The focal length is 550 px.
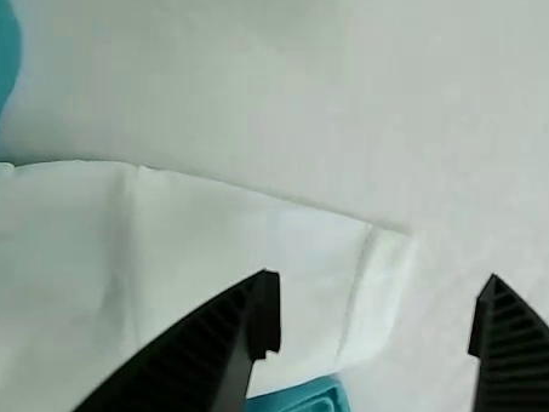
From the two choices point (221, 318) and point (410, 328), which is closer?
point (221, 318)

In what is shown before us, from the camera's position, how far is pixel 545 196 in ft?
0.651

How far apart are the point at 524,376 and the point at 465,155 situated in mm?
120

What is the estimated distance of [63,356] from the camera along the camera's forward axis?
188 mm

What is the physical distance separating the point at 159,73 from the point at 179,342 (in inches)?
4.80

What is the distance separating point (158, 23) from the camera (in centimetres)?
19.6

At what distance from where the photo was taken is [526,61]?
188 mm

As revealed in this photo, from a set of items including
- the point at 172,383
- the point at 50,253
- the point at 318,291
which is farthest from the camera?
the point at 318,291

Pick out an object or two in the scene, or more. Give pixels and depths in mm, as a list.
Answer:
- white shirt (101, 272): 187 mm

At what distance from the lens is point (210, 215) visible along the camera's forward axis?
7.89 inches

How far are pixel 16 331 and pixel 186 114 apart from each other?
0.301 ft

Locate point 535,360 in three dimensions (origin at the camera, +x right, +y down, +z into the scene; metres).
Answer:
(0.046, 0.027, 0.095)

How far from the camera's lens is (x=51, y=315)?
0.184 meters

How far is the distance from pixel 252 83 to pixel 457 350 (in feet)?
0.430

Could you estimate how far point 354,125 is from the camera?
0.198 meters

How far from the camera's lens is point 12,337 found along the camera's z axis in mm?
181

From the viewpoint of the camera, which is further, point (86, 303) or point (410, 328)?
point (410, 328)

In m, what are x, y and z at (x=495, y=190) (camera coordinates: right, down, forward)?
(0.082, -0.006, 0.200)
